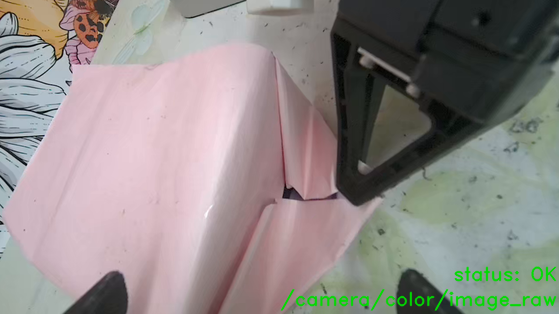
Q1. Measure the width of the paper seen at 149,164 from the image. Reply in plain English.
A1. Approximately 0.150 m.

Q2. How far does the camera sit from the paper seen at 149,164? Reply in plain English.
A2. 0.152 m.

